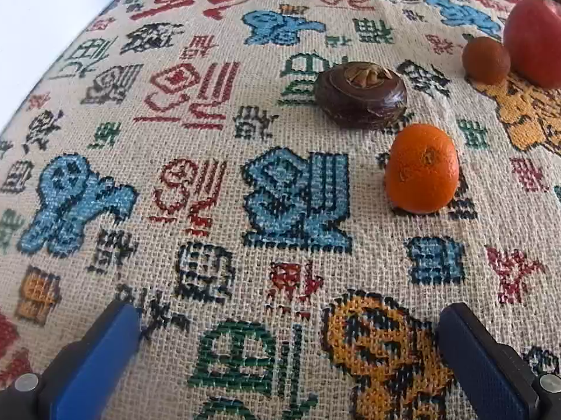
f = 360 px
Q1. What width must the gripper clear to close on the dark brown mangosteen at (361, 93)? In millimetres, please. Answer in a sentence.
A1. A grasp on the dark brown mangosteen at (361, 93) requires a jaw opening of about 43 millimetres.

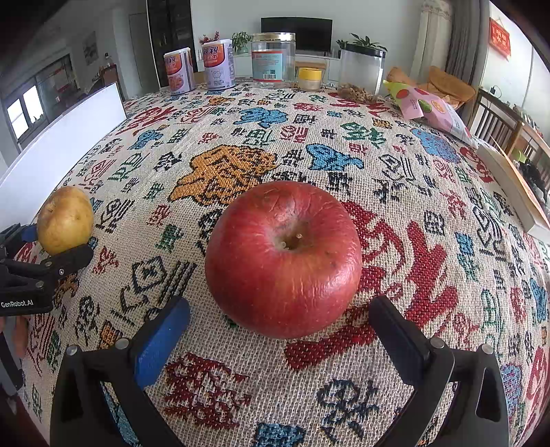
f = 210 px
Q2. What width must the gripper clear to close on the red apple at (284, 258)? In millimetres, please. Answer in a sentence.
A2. A grasp on the red apple at (284, 258) requires a jaw opening of about 62 millimetres.

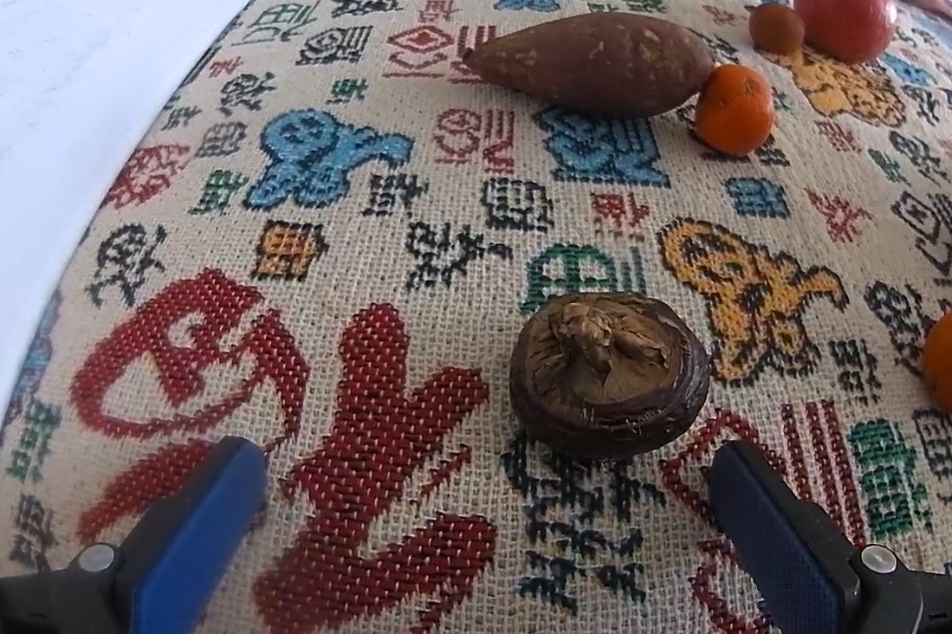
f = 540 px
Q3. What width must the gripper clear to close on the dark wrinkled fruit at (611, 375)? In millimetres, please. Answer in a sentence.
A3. A grasp on the dark wrinkled fruit at (611, 375) requires a jaw opening of about 40 millimetres.

